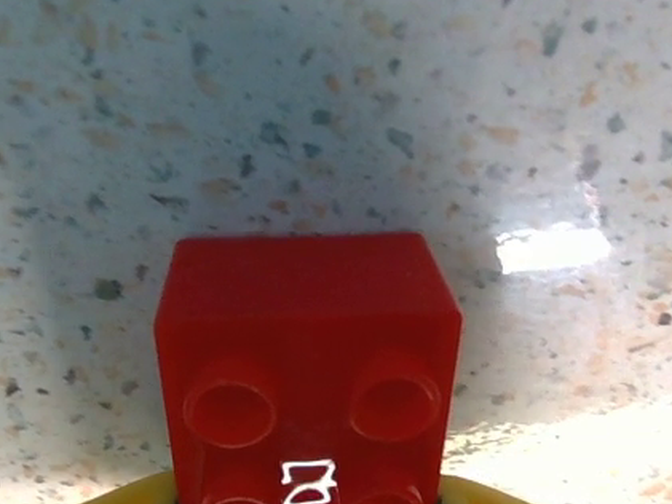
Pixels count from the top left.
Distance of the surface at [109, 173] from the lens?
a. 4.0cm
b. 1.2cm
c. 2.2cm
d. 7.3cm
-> d
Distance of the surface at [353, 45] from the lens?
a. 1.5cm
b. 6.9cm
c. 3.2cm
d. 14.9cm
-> b
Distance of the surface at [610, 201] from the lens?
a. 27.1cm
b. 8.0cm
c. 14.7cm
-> b
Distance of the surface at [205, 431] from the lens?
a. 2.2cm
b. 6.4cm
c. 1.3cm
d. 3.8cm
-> b
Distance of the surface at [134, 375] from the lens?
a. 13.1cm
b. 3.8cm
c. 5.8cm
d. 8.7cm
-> d
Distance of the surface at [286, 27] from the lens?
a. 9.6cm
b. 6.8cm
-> b
